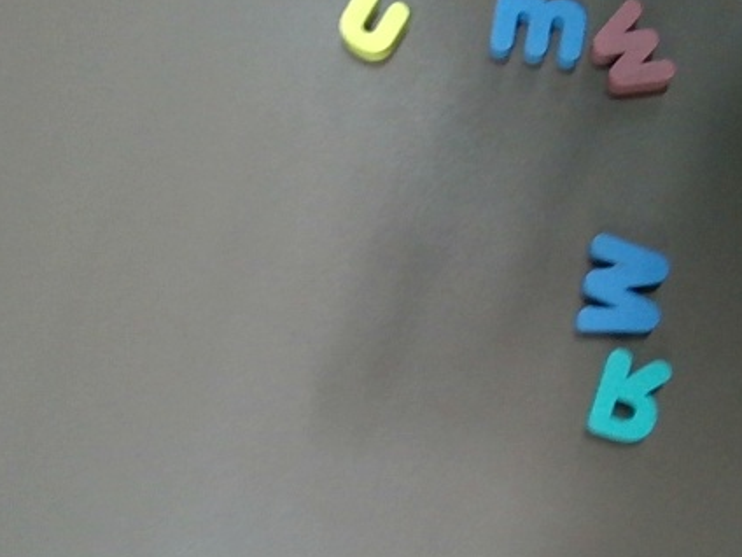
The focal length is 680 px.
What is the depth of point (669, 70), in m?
0.266
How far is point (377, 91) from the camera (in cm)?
28.0
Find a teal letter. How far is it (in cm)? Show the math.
Position in the image: (620, 387)
Edges: (614, 439), (638, 369)
Size in pixels = √((638 - 614)² + (439 - 369)²) = 74 px
Physical size ≈ 2.9 cm
Depth = focal length · physical size / size in pixels = 680 · 2.9 / 74 = 26.6 cm
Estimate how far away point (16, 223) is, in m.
0.288
